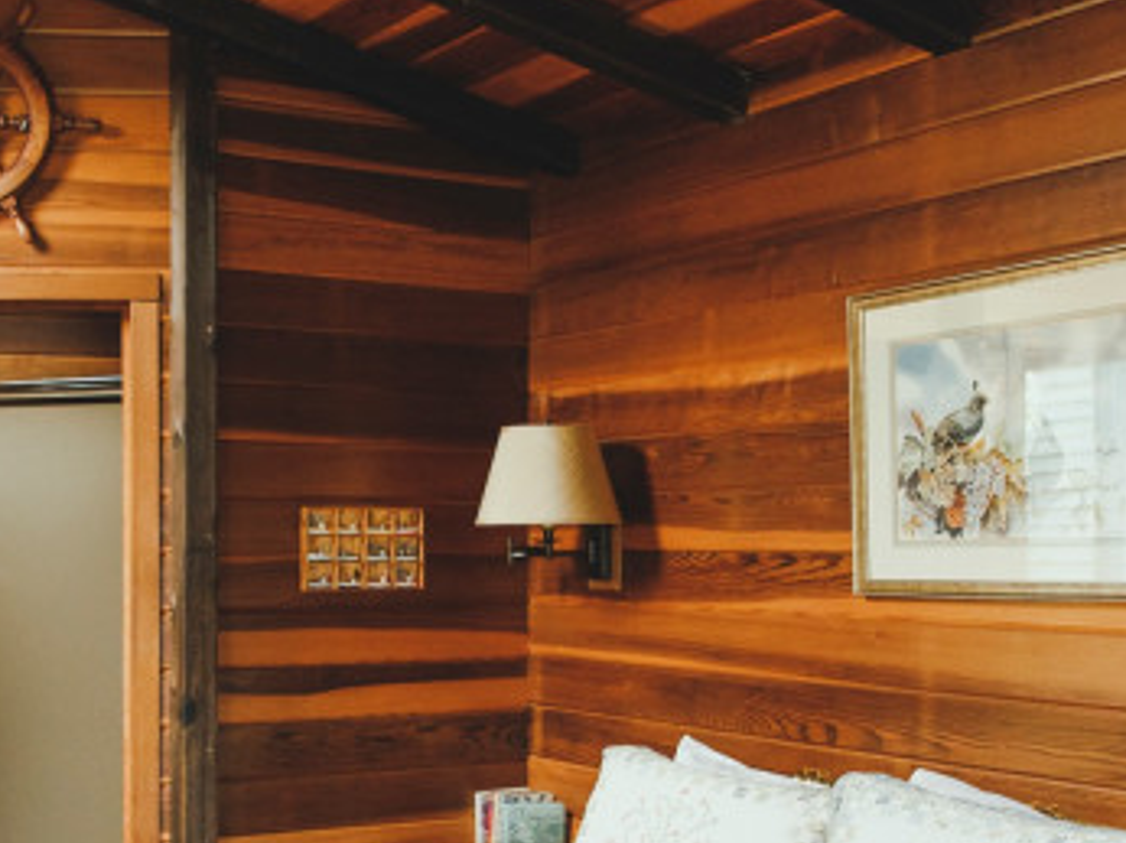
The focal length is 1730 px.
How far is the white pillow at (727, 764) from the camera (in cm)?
356.3
